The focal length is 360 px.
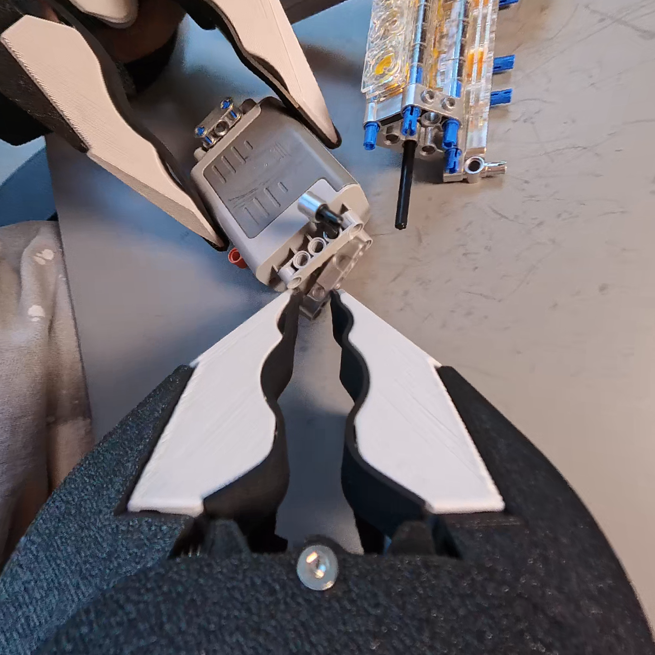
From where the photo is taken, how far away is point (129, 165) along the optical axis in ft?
0.488

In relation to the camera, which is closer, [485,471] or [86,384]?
[485,471]

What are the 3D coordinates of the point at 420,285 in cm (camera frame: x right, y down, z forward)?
(3.9, -1.7, 15.7)

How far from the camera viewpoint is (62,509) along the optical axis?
0.200 feet

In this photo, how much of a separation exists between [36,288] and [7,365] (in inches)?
2.28

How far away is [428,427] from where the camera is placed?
0.079m

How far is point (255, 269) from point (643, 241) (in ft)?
0.467

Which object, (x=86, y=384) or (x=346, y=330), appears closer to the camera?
(x=346, y=330)

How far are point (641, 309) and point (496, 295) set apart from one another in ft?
0.150

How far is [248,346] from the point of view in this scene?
4.01 inches

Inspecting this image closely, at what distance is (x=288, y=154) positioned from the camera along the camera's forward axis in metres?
0.152

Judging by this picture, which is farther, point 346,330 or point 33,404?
point 33,404

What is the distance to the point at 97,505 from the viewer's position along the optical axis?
0.062 metres

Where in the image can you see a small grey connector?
(322,291)

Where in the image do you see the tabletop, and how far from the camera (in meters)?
(588, 298), 0.136 meters

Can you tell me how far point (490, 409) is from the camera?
0.276 feet

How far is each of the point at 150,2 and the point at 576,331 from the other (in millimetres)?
226

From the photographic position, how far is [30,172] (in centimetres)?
40.7

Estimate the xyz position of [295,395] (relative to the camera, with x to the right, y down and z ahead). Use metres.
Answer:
(-0.015, 0.032, 0.166)
